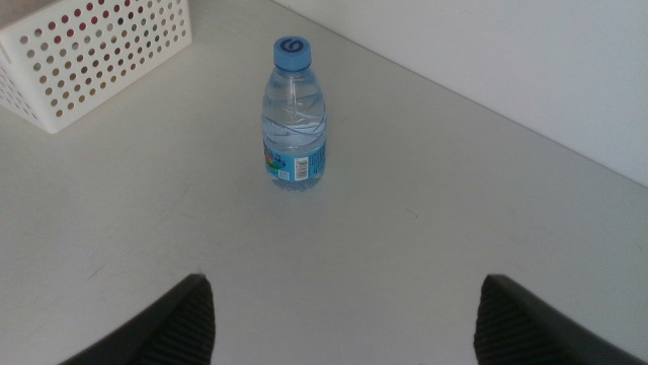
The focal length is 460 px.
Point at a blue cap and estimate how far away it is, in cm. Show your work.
Position in the image: (291, 46)
Edge pixels: (273, 54), (310, 54)
Apparent span = 310 - 273 = 37 px
Physical span ≈ 3.0 cm
Distance from the camera = focal length · physical span / apparent span = 460 · 3.0 / 37 = 37.3 cm
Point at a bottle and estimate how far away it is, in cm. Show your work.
Position in the image: (294, 118)
Edge pixels: (262, 113), (325, 113)
Apparent span = 325 - 262 = 63 px
Physical span ≈ 5.8 cm
Distance from the camera = focal length · physical span / apparent span = 460 · 5.8 / 63 = 42.3 cm
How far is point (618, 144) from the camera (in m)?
0.521
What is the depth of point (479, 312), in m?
0.117
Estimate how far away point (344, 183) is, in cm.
52.0
